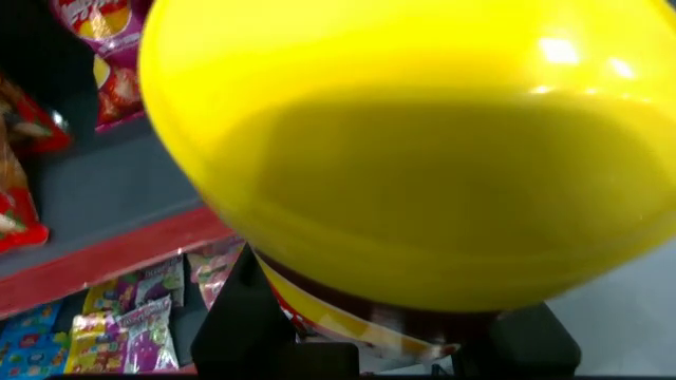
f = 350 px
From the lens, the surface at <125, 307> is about 28 inches away.
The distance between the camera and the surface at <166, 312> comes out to 27 inches.
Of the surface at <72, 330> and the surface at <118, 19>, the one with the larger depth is the surface at <72, 330>.
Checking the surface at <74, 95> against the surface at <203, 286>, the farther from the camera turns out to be the surface at <203, 286>.
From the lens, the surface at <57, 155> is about 17 inches away.
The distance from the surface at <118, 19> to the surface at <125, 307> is 23 inches.
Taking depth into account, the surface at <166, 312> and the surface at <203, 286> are 3 inches apart.
